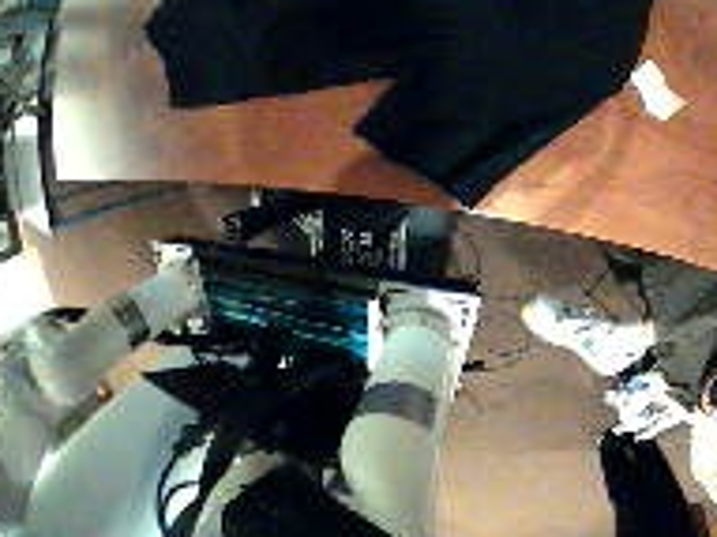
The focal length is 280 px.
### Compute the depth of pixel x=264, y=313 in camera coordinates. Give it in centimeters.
47.1cm

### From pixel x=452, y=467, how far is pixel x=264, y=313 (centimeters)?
174.6cm

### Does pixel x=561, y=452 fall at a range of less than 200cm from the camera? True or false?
True

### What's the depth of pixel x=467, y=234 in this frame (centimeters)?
97.3cm

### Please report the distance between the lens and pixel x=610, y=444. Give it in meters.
1.015m

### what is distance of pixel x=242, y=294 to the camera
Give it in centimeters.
47.2cm

